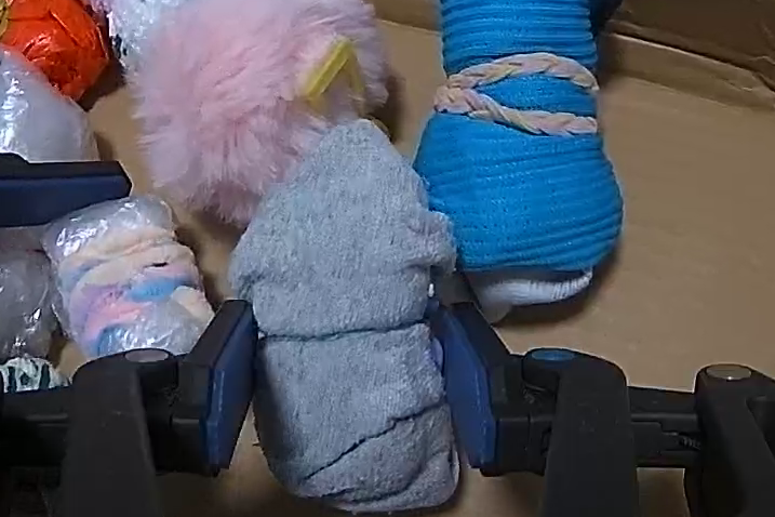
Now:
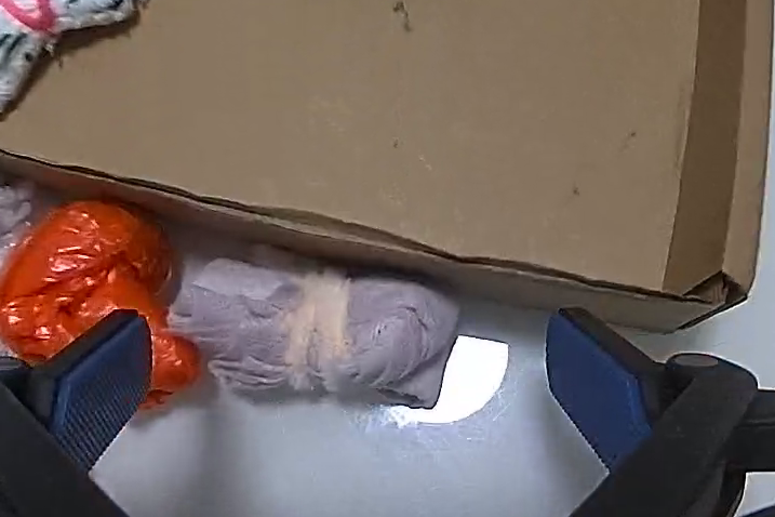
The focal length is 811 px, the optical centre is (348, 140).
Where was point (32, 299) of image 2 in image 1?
out of view
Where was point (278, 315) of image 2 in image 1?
out of view
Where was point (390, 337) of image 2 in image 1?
out of view
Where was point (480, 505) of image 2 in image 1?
out of view
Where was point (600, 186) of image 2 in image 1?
out of view
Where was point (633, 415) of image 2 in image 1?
on the gripper
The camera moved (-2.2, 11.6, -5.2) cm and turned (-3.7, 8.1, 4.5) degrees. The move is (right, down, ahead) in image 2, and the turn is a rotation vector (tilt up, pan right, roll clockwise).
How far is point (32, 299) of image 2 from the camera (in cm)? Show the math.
Match in image 1: out of view, so can't triangulate
Estimated depth ≈ 18.6 cm
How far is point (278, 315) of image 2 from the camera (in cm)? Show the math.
Match in image 1: out of view, so can't triangulate
Estimated depth ≈ 17.8 cm
